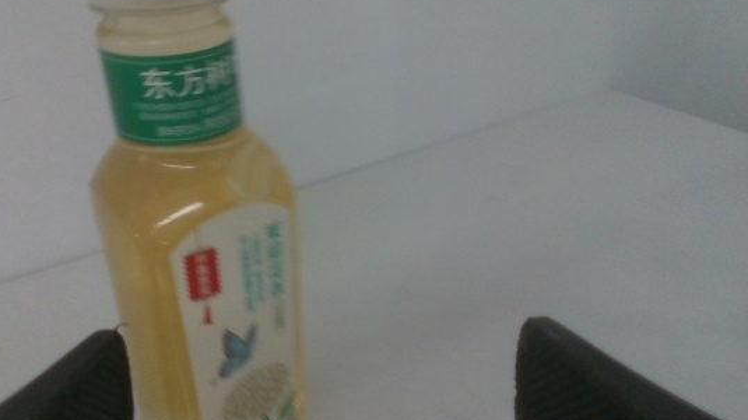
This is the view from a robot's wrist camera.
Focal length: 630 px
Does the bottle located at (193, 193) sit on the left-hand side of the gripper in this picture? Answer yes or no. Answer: Yes
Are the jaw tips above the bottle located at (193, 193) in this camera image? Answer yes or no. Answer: No
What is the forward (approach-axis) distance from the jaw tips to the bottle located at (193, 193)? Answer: 73mm
